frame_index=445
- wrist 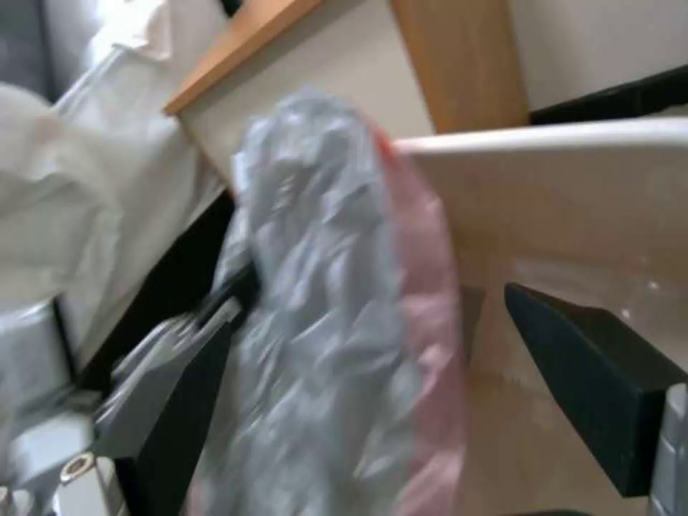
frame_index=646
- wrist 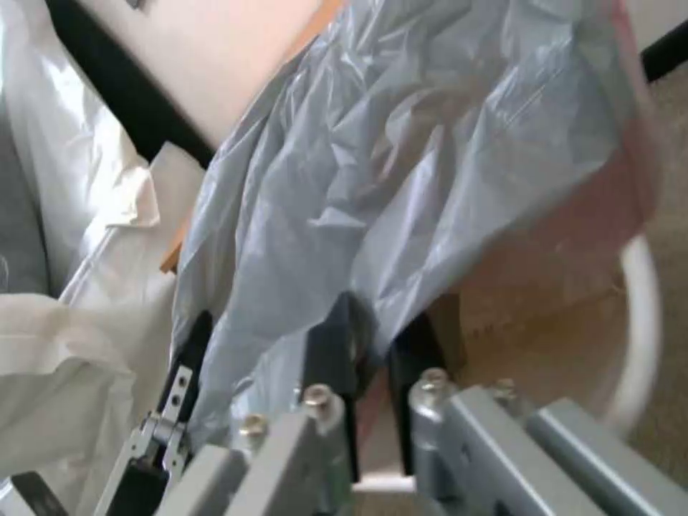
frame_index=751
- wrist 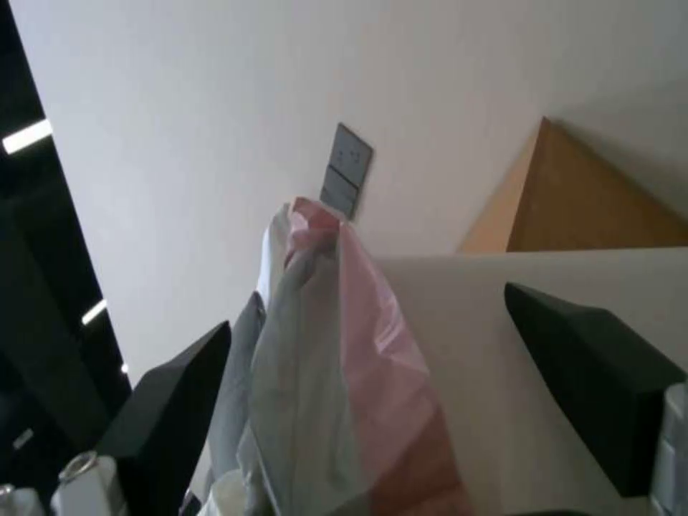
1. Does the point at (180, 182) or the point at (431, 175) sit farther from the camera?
The point at (180, 182) is more distant.
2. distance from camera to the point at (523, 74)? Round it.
About 53 centimeters from the camera.
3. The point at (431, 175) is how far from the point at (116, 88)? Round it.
That's roughly 106 centimeters.
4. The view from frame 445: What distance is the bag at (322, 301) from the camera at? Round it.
Somewhere near 17 centimeters.
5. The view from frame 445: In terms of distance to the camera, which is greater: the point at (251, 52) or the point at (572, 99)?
The point at (572, 99) is the farther one.
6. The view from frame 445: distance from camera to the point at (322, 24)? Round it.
33 centimeters from the camera.
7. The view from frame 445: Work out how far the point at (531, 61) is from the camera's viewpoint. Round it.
Roughly 59 centimeters from the viewpoint.
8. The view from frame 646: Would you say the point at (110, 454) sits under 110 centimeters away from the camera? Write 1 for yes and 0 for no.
1
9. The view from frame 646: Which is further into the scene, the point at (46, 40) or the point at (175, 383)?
The point at (46, 40).
